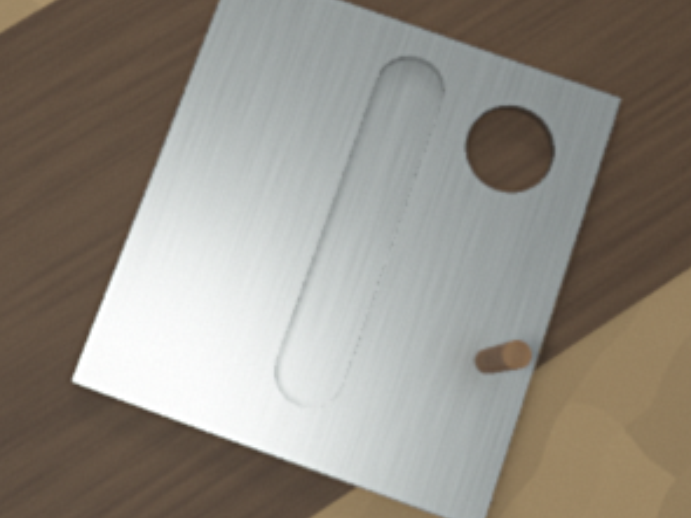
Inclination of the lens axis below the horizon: 83°
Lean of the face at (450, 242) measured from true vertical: 90°
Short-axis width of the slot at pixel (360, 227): 1 inch
